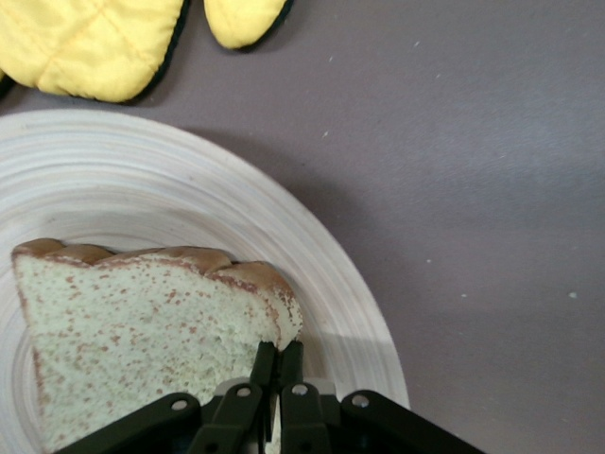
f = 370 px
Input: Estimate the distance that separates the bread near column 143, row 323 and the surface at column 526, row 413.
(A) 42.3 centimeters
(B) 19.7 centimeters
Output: B
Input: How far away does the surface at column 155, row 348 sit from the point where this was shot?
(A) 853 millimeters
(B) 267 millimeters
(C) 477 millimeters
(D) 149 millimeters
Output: D
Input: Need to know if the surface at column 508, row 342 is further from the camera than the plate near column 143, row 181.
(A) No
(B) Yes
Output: B
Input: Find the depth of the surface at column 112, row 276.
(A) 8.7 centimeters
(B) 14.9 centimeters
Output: B
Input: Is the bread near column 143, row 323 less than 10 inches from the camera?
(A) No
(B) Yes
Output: B
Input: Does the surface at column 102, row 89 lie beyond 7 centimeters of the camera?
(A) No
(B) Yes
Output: B
